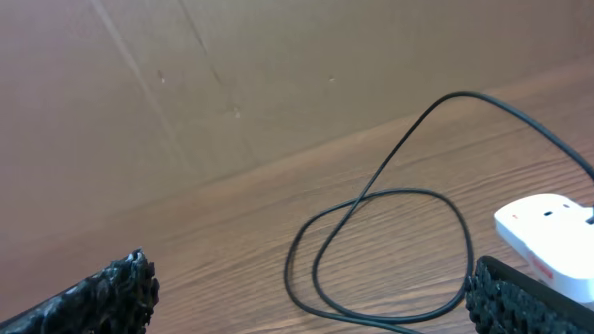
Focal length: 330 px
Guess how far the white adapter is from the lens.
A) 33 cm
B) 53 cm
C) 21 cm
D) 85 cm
C)

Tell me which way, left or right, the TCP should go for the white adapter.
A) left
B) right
B)

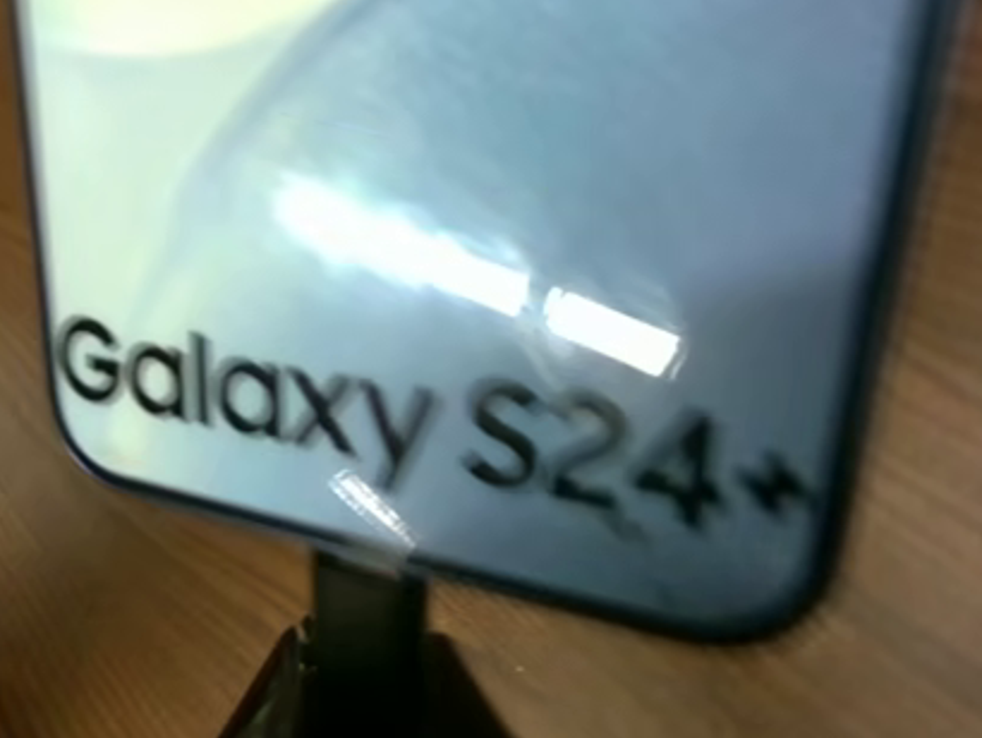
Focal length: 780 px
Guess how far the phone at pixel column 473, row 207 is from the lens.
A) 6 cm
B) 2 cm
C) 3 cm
A)

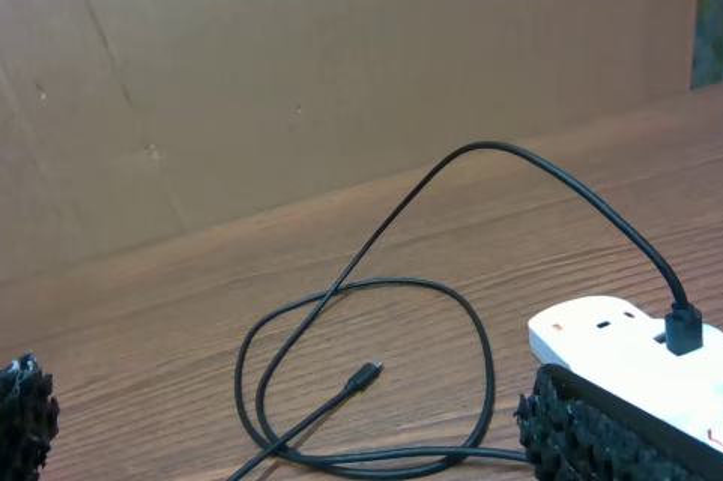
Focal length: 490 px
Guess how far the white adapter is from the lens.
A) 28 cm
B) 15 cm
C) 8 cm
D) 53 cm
A)

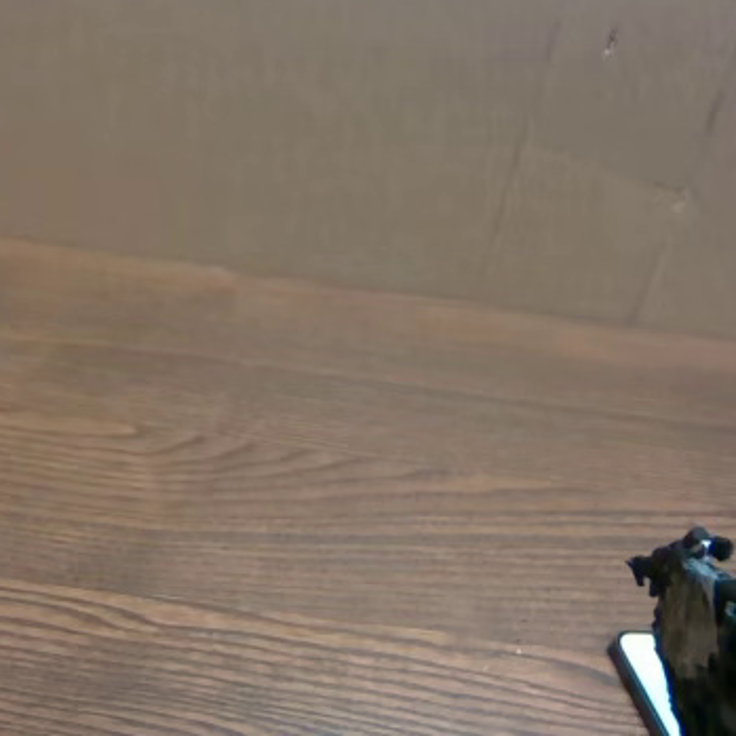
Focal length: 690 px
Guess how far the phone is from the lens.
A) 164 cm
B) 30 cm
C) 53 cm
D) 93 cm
B)

